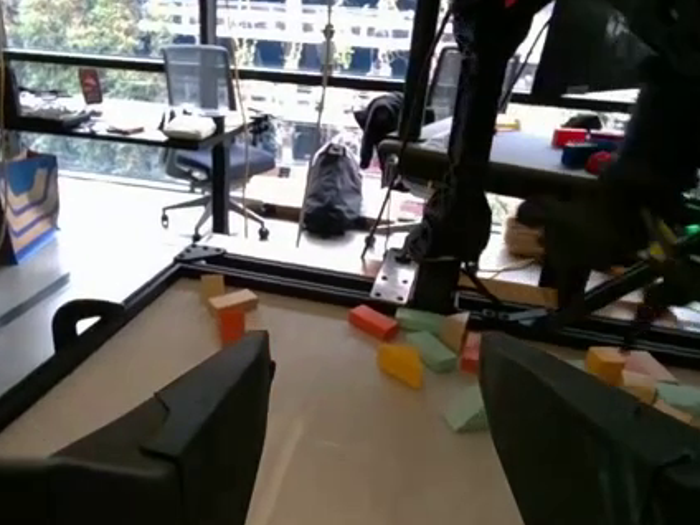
Camera-to-surface at (126, 436) range? A rough figure will do. Write numbers in words.
six centimetres
How far is the surface at (547, 357) from me, looking through this camera? A rough figure will do. Write numbers in words.
nine centimetres
Figure out the depth difference between the surface at (297, 104) and the closer surface at (261, 479)
A rough figure will do. Write numbers in words.
two hundred ninety-three centimetres
How far does the camera sit from the surface at (142, 260)? A rough figure will do. Write numbers in words.
two hundred eighty-eight centimetres
quick q: the surface at (279, 461) under 70 centimetres from the cam?
yes
From the surface at (297, 104), how far is the surface at (126, 436)? A rough figure will do. Write numbers in words.
three hundred forty-nine centimetres
